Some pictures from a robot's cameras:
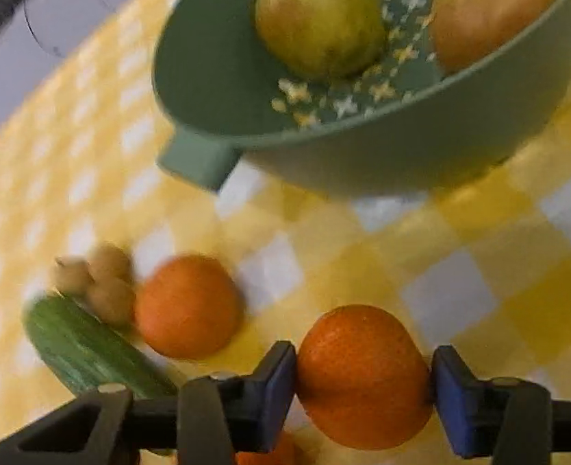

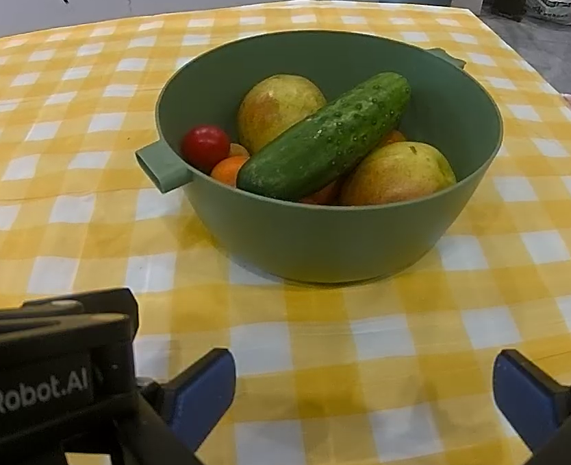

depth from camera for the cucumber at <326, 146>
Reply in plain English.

9.8in.

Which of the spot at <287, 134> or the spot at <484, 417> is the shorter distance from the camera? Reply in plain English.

Closer: the spot at <484, 417>

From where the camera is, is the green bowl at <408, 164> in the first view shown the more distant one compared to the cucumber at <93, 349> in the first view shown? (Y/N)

N

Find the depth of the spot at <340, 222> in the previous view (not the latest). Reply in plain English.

The depth is 8.5in.

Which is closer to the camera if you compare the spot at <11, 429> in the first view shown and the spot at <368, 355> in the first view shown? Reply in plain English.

The spot at <368, 355> in the first view shown is closer to the camera.

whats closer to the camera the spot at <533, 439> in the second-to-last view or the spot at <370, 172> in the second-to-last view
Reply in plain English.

The spot at <533, 439> in the second-to-last view is nearer the lens.

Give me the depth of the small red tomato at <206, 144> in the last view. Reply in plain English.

Maybe 11.4in.

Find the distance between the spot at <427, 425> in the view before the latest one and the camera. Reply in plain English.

Approximately 6.3in.

